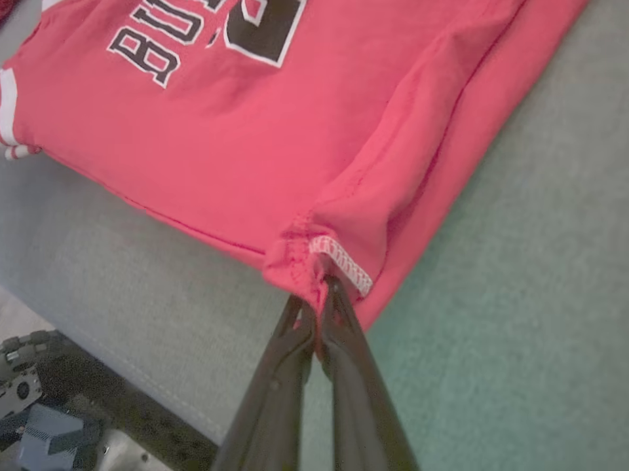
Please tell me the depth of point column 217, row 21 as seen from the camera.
It's 21.6 centimetres away.
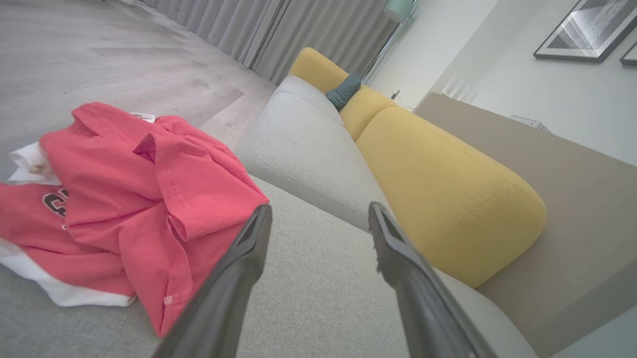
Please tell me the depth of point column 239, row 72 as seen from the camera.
It's 277.1 centimetres away.
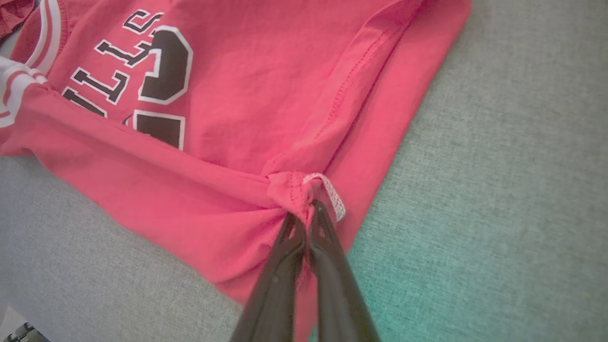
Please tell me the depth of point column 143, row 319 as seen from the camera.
It's 15.0 centimetres away.
